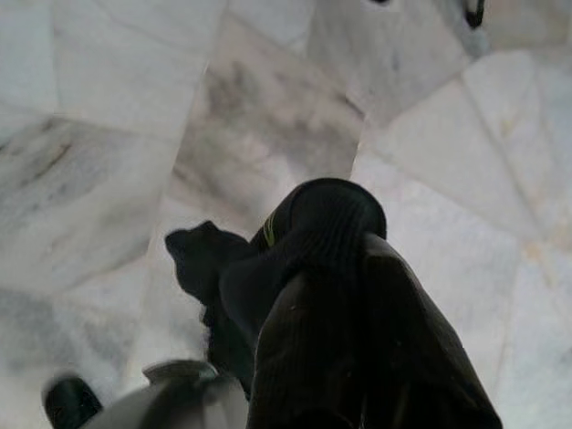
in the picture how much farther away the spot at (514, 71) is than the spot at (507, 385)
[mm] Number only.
119
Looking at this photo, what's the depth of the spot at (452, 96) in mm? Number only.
712
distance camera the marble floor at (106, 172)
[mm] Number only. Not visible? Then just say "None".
656
